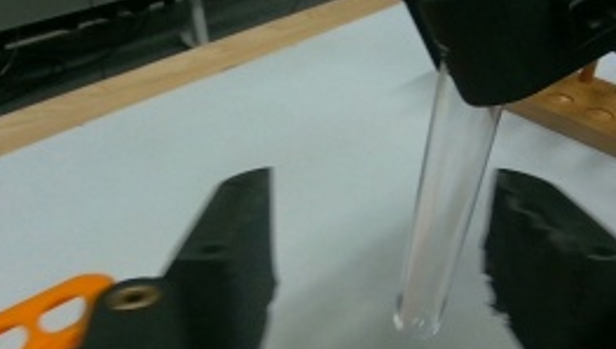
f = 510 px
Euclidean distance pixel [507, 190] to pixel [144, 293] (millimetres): 66
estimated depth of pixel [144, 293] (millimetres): 74
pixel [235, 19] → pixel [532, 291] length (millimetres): 2162
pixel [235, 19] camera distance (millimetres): 2119
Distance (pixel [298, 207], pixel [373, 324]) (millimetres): 93
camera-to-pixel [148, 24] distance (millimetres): 2094
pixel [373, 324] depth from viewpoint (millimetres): 242
